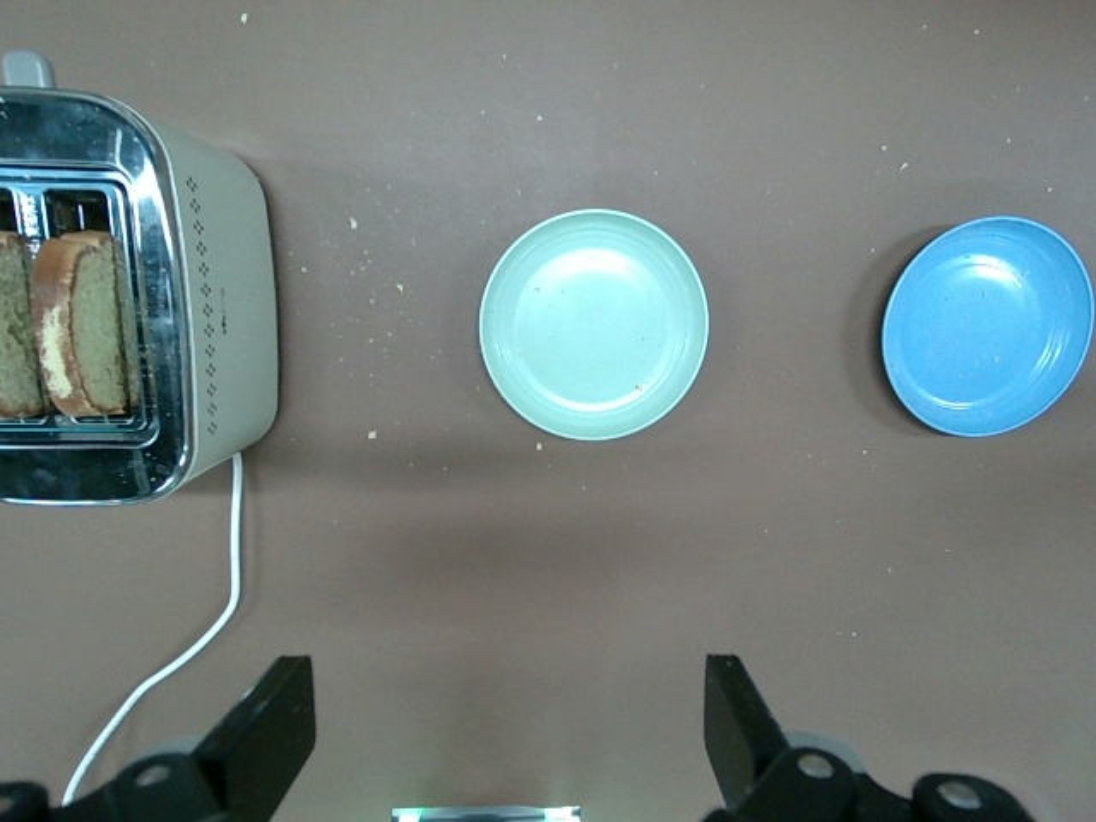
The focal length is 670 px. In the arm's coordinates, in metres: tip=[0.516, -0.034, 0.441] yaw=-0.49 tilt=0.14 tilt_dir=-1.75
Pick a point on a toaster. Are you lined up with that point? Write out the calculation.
Toaster: at (86, 163)
Spot straight below the gripper: (520, 380)
Offset right in the image ≈ -0.244 m
Offset up in the image ≈ 0.161 m
Image right, in the arm's axes = (cos(yaw), sin(yaw)) = (cos(-0.49), sin(-0.49)) = (0.882, -0.471)
Image up, in the arm's axes = (-sin(yaw), cos(yaw)) = (0.471, 0.882)
Move = offset right × image right + offset up × image up = -0.244 × (0.882, -0.471) + 0.161 × (0.471, 0.882) = (-0.139, 0.257) m
New position = tip + move = (0.516, -0.034) + (-0.139, 0.257) = (0.377, 0.223) m
Length of the move = √((-0.139)² + 0.257²) = 0.292 m
Lined up (within 0.02 m)? 0.292 ≥ 0.02, so no
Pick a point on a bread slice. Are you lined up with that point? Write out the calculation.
Bread slice: at (77, 266)
Spot straight below the gripper: (520, 380)
Offset right in the image ≈ -0.237 m
Offset up in the image ≈ 0.102 m
Image right, in the arm's axes = (cos(yaw), sin(yaw)) = (cos(-0.49), sin(-0.49)) = (0.882, -0.471)
Image up, in the arm's axes = (-sin(yaw), cos(yaw)) = (0.471, 0.882)
Move = offset right × image right + offset up × image up = -0.237 × (0.882, -0.471) + 0.102 × (0.471, 0.882) = (-0.161, 0.202) m
New position = tip + move = (0.516, -0.034) + (-0.161, 0.202) = (0.355, 0.168) m
Length of the move = √((-0.161)² + 0.202²) = 0.258 m
Lined up (within 0.02 m)? 0.258 ≥ 0.02, so no
